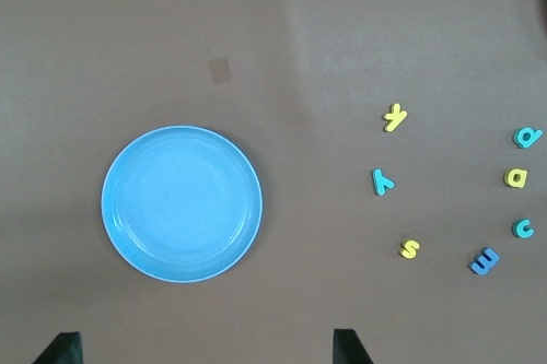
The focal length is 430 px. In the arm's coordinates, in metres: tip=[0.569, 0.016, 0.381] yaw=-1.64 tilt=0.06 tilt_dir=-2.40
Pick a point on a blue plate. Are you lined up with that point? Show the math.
Blue plate: pixel (181, 192)
Where the gripper would land: (216, 189)
Error right in the picture ≈ -0.046 m
Error up in the picture ≈ -0.003 m
Picture right, in the arm's axes = (cos(yaw), sin(yaw)) = (cos(-1.64), sin(-1.64)) = (-0.069, -0.998)
Picture up, in the arm's axes = (-sin(yaw), cos(yaw)) = (0.998, -0.069)
Move = error right × picture right + error up × picture up = -0.046 × (-0.069, -0.998) + (-0.003) × (0.998, -0.069) = (0.000, 0.046) m
New position = tip + move = (0.569, 0.016) + (0.000, 0.046) = (0.569, 0.062) m
Length of the move = √(0.000² + 0.046²) = 0.046 m
Lined up (within 0.02 m)? 0.046 ≥ 0.02, so no
